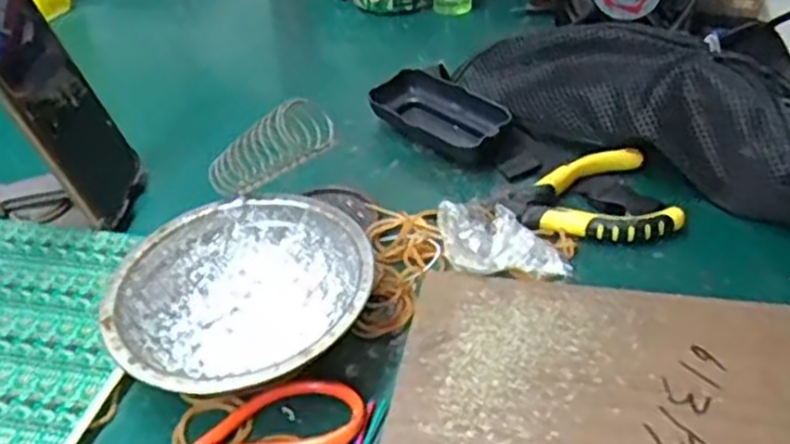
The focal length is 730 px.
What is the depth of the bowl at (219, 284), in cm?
37.2
